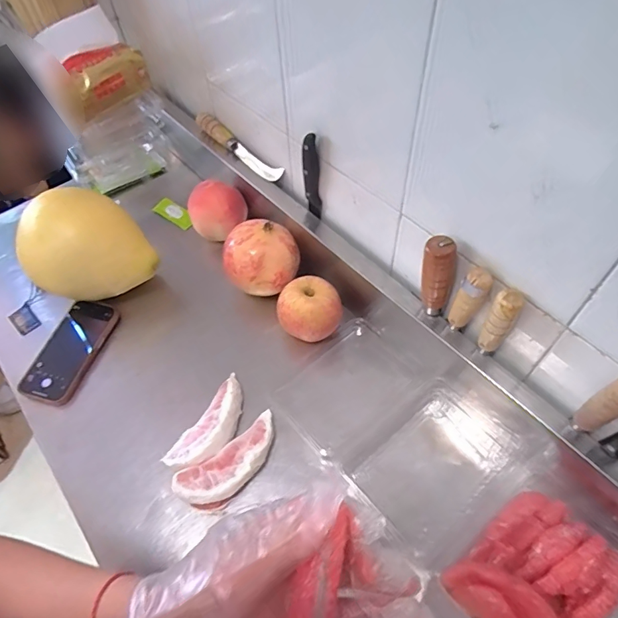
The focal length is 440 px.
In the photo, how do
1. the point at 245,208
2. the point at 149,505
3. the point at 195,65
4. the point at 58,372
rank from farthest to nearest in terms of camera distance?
1. the point at 195,65
2. the point at 245,208
3. the point at 58,372
4. the point at 149,505

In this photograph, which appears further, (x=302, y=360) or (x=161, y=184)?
(x=161, y=184)

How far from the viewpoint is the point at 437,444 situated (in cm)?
51.9

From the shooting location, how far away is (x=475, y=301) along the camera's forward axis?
440 millimetres

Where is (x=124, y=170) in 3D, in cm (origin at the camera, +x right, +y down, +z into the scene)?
(-32.8, -24.6, 78.8)

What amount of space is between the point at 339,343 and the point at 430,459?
0.189 m

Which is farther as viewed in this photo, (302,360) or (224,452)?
(302,360)

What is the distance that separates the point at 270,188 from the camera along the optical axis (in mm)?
670

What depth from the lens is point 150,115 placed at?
2.482 ft

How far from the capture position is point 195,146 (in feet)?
2.752

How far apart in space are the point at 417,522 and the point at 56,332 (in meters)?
0.538

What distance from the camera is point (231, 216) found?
0.667 metres

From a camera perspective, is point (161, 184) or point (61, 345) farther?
point (161, 184)

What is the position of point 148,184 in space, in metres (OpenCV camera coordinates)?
(-0.298, -0.231, 0.822)

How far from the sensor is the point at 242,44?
2.614ft

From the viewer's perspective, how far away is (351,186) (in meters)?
0.542

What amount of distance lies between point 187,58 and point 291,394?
594 millimetres

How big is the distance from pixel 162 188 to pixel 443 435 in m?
0.659

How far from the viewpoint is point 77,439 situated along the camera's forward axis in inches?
21.60

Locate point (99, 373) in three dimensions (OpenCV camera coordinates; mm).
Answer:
(-285, 88, 603)

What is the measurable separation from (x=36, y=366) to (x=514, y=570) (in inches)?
24.17

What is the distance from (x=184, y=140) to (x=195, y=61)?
0.135 m

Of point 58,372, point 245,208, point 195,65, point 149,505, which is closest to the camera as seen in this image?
point 149,505
